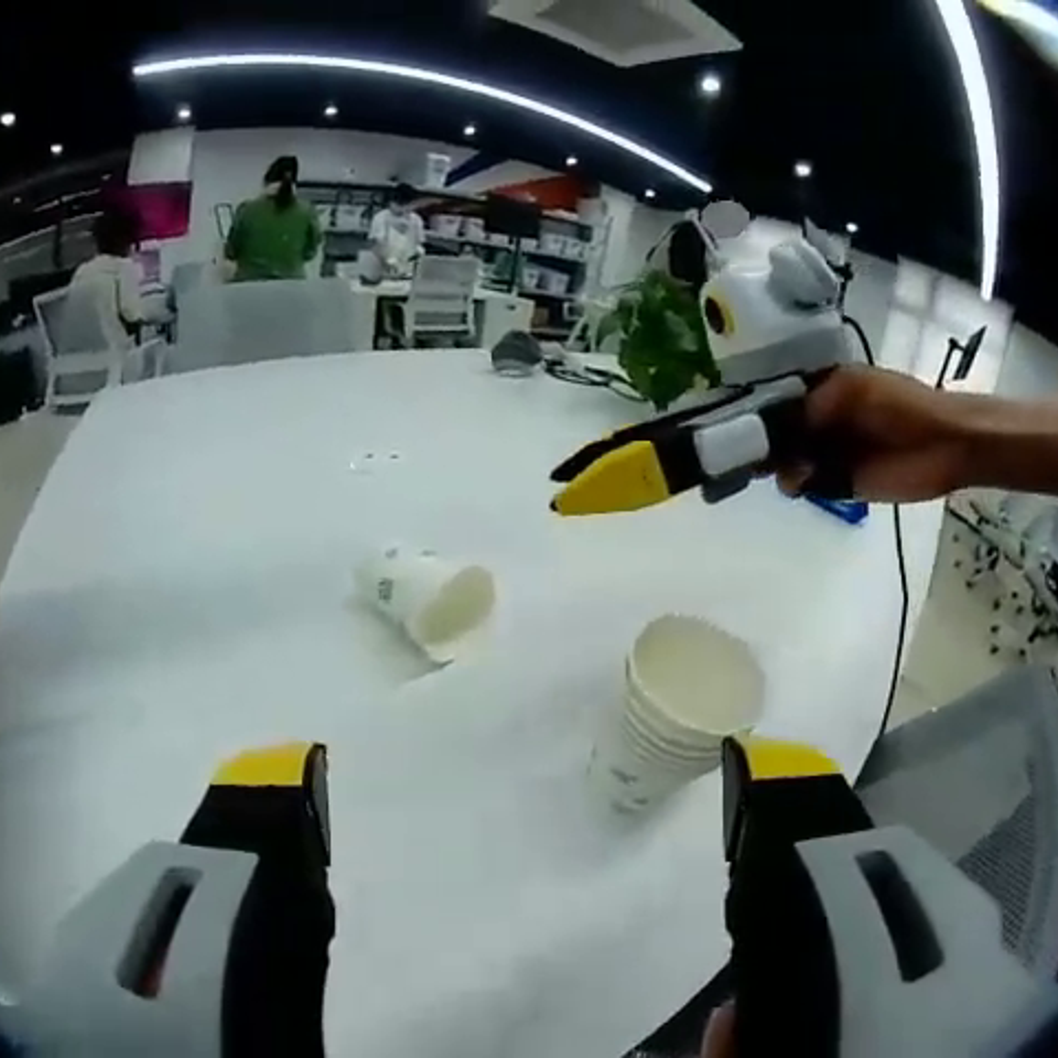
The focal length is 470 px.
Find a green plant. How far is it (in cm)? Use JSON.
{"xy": [664, 353], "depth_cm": 76.4}
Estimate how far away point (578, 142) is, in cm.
409.5
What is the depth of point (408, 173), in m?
3.883
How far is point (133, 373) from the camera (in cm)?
140.9
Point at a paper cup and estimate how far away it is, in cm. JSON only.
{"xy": [433, 596], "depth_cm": 29.5}
